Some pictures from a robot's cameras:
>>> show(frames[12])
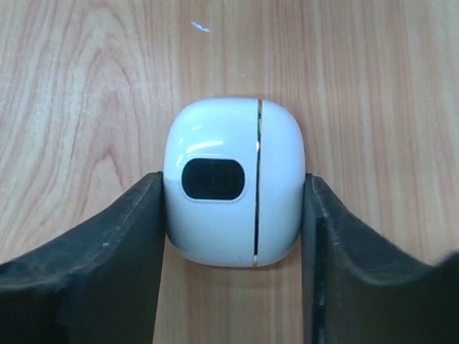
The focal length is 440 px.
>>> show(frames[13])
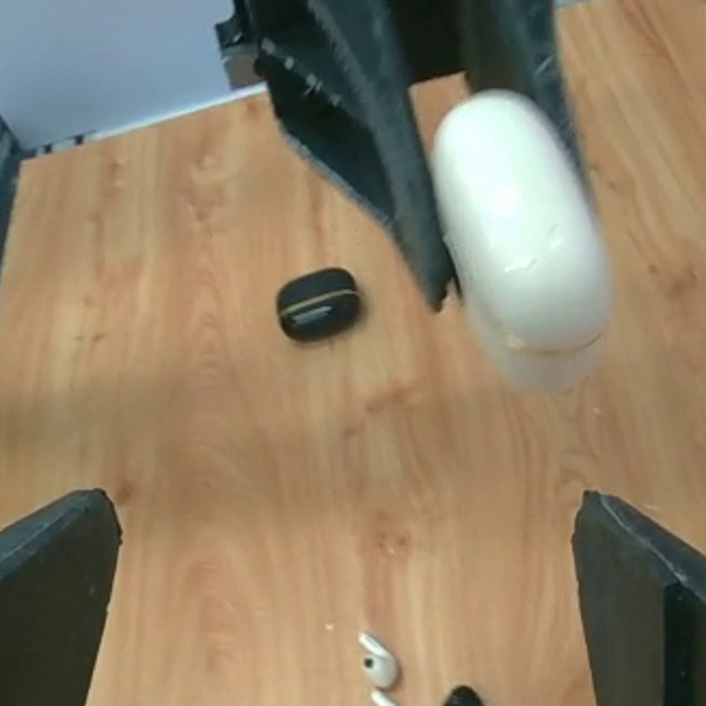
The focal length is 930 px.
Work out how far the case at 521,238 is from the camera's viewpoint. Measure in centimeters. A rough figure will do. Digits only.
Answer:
15
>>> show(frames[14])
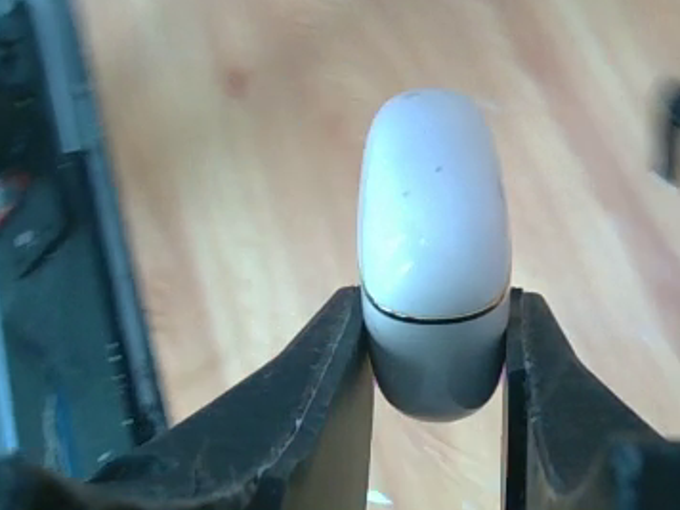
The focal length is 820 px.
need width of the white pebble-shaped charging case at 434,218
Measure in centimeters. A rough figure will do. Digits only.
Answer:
2
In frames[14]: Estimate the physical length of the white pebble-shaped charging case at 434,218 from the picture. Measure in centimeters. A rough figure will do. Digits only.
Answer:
5
